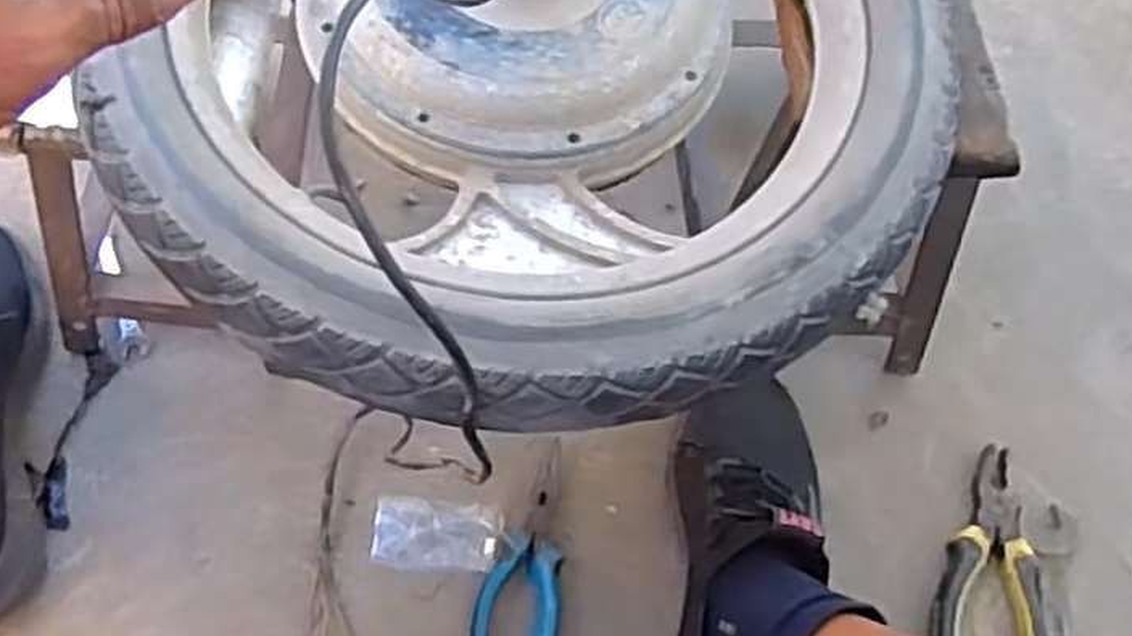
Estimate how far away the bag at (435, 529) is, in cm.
71.1
